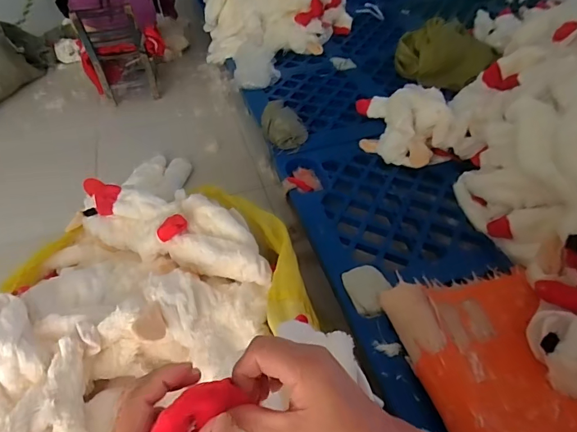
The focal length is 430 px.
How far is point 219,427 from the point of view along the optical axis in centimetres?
27.6

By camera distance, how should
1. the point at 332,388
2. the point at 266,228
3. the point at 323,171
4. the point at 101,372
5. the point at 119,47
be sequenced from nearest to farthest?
1. the point at 332,388
2. the point at 101,372
3. the point at 266,228
4. the point at 323,171
5. the point at 119,47

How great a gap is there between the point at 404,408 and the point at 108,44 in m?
1.92

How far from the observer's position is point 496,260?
1110mm

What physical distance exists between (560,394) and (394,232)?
1.702ft

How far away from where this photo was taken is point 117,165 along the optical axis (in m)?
1.67

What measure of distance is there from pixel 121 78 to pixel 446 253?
1.75 metres

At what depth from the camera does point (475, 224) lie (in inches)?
47.65

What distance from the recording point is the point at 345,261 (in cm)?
111.5

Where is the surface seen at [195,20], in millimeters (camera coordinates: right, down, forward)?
(-567, -1194, 2590)

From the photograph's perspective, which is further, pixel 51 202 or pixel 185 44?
pixel 185 44

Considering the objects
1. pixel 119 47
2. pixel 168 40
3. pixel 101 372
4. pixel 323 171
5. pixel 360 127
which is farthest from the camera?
pixel 168 40

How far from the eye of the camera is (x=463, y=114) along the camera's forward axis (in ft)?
4.54

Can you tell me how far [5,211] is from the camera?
61.08 inches

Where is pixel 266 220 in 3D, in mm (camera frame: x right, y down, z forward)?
(-58, 12, 1115)

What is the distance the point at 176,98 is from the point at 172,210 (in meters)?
1.23

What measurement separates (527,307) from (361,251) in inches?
15.32

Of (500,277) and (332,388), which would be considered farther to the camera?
(500,277)

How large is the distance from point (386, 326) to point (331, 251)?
0.847 feet

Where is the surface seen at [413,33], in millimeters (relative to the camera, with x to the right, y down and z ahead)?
(525, -771, 1843)

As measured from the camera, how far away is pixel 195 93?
217.9 cm

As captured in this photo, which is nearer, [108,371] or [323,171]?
[108,371]

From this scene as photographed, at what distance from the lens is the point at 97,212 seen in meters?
1.15
